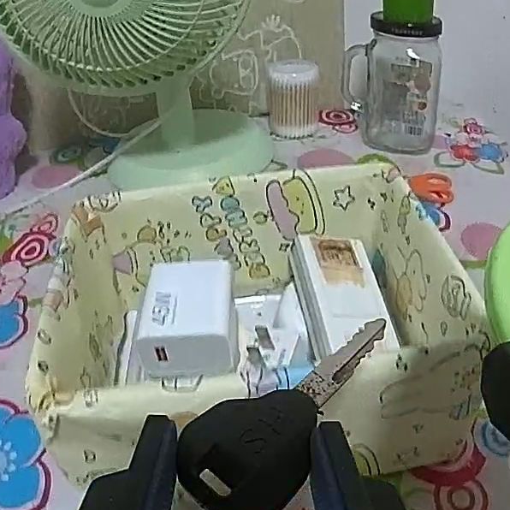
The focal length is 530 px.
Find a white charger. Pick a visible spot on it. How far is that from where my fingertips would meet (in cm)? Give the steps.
Where the fingertips would meet: pixel (237, 434), depth: about 13.1 cm
White charger: pixel (186, 322), depth: about 25.1 cm
Forward = object depth - fingertip depth = 25.1 - 13.1 = 12.0 cm
Right of the fingertips: about -2.4 cm
Down from the fingertips: about -2.3 cm
Total distance = sqrt(forward^2 + right^2 + down^2) = sqrt(12.0^2 + (-2.4)^2 + (-2.3)^2) = 12.5 cm
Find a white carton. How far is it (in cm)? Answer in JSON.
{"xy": [340, 290], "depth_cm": 29.3}
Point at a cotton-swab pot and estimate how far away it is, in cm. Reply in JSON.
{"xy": [293, 97], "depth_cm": 53.1}
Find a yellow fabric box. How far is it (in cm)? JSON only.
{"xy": [97, 410], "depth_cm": 18.8}
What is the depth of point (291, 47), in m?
0.57
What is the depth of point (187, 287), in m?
0.27
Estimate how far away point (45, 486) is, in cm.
27.0
